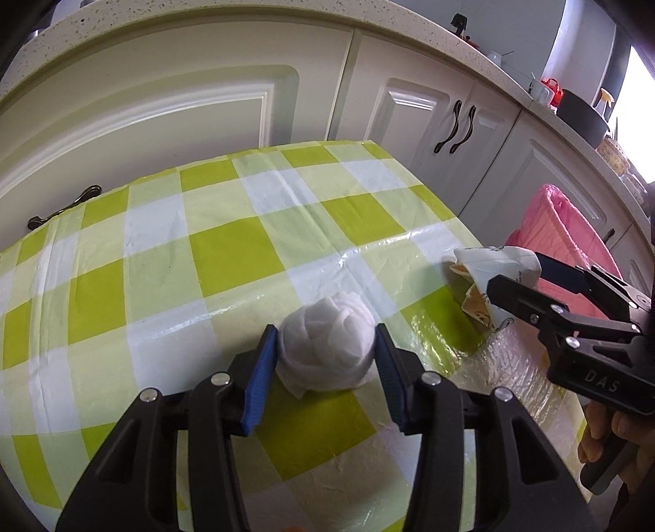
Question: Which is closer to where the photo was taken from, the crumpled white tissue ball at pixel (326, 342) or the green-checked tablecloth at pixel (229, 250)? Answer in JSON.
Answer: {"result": "crumpled white tissue ball"}

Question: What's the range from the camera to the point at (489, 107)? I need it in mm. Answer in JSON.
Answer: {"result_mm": 396}

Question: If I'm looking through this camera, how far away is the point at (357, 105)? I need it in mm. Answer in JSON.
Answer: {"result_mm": 289}

